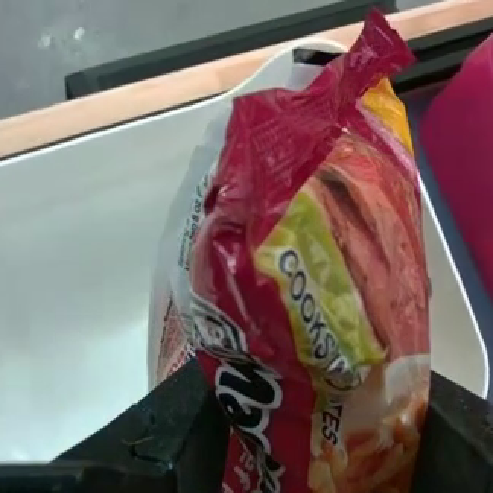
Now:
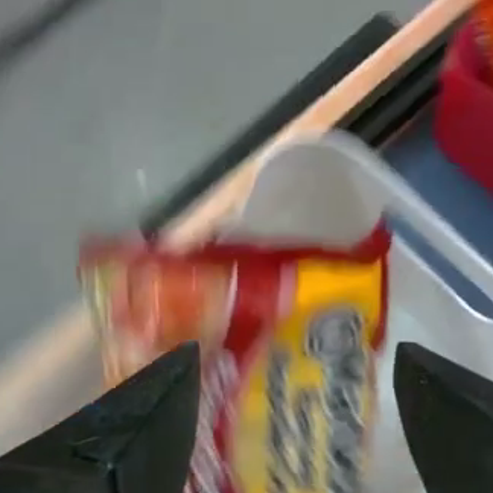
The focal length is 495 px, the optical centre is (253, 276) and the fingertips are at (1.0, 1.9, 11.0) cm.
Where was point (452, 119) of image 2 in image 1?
[450, 108]
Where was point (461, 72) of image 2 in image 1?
[489, 65]
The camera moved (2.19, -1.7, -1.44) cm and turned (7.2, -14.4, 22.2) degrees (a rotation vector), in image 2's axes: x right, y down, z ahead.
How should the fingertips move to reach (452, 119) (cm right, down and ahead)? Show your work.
In image 1: (450, 108)
Lens distortion: small
Without the rotation = (450, 108) rotated by (-7.2, 14.4, -22.2) degrees = (519, 67)
Disparity in x = 519 - 452 = 67 px
Pixels from centre = 519 - 253 = 266 px
Depth = (focal length · move right - pixels from centre · move ahead) / disparity = (495 · 2.19 - 266 · (-1.44)) / 67 = (1084.05 - (-383.04)) / 67 = 1467.09 / 67 = 21.9 cm
Right of the camera = (x - centre x) · depth / focal length = (452 - 253) · 21.9 / 495 = 8.8 cm
Down from the camera = (y - centre y) · depth / focal length = (119 - 276) · 21.9 / 495 = -6.9 cm
Offset = (right, down, depth) - fingertips = (8.8, -6.9, 21.9) - (1.0, 1.9, 11.0) = (7.8, -8.8, 10.9) cm
Is that point where the fingertips would close? no
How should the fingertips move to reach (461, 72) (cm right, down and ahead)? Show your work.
In image 1: (489, 65)
Lens distortion: small
Without the rotation = (489, 65) rotated by (-7.2, 14.4, -22.2) degrees = (541, 8)
Disparity in x = 541 - 461 = 80 px
Pixels from centre = 541 - 253 = 288 px
Depth = (focal length · move right - pixels from centre · move ahead) / disparity = (495 · 2.19 - 288 · (-1.44)) / 80 = (1084.05 - (-414.72)) / 80 = 1498.77 / 80 = 18.7 cm
Right of the camera ≈ 8.0 cm
Down from the camera ≈ -7.9 cm
Offset = (right, down, depth) - fingertips = (8.0, -7.9, 18.7) - (1.0, 1.9, 11.0) = (7.0, -9.8, 7.7) cm
Is that point where the fingertips would close? no
